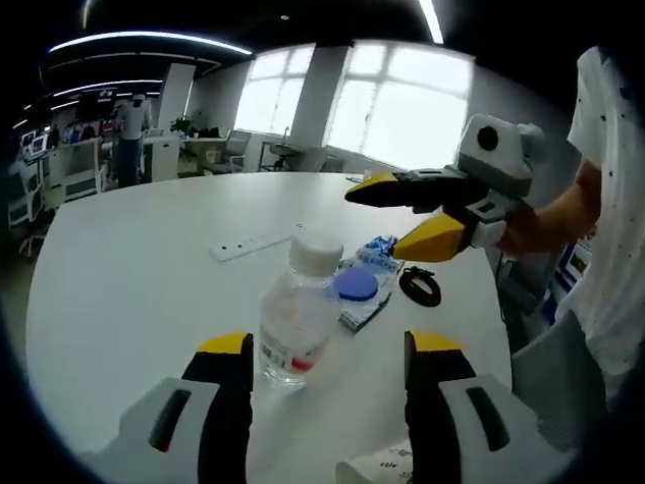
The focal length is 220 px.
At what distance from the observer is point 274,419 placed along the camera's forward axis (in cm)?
15.6

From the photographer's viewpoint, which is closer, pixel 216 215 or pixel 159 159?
pixel 216 215

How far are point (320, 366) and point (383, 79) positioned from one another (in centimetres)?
303.6

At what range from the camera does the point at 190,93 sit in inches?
150.73

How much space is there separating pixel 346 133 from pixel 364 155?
1.338 feet

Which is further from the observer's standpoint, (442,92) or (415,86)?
(415,86)

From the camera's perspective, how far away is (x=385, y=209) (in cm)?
98.4

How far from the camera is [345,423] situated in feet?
0.541

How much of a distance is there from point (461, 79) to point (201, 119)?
590.0 centimetres

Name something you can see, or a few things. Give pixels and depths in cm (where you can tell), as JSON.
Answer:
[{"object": "black ring", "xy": [420, 285]}, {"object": "blue-and-white packet", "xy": [373, 264], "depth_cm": 45.0}, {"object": "white power strip", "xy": [252, 243], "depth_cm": 44.2}, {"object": "white table", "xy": [129, 263]}]

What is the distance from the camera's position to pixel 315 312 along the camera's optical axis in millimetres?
134

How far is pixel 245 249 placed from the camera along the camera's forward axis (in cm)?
41.5

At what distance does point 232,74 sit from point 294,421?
5.661 meters

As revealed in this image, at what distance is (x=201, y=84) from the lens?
421.2 centimetres

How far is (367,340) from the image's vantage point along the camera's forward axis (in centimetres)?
28.2

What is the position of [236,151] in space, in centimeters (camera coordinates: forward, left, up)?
(272.6, 124.3, 130.1)

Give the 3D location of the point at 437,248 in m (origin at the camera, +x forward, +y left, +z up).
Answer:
(0.119, -0.071, -0.004)
